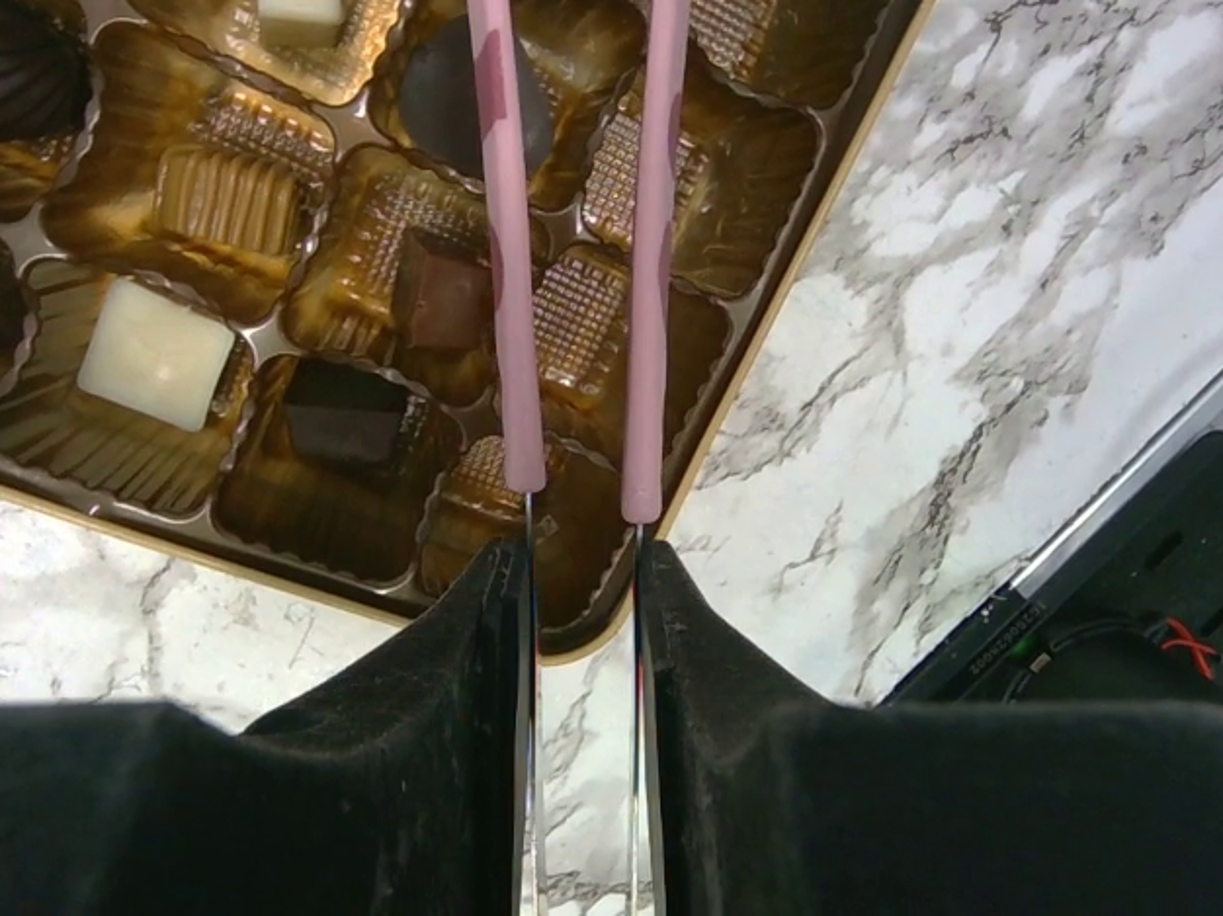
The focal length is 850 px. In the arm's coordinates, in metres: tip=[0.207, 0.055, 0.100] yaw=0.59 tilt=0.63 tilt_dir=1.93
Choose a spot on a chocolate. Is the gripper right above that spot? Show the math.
Chocolate: pixel (18, 61)
Going straight down, the gripper lands at: (551, 447)
Offset right in the image ≈ -0.103 m
Offset up in the image ≈ 0.089 m
Image right, in the arm's axes = (cos(yaw), sin(yaw)) = (cos(0.59), sin(0.59)) = (0.831, 0.556)
Image up, in the arm's axes = (-sin(yaw), cos(yaw)) = (-0.556, 0.831)
Move = offset right × image right + offset up × image up = -0.103 × (0.831, 0.556) + 0.089 × (-0.556, 0.831) = (-0.135, 0.017) m
New position = tip + move = (0.207, 0.055) + (-0.135, 0.017) = (0.072, 0.072) m
Length of the move = √((-0.135)² + 0.017²) = 0.136 m
Lined up (within 0.02 m)? 0.136 ≥ 0.02, so no
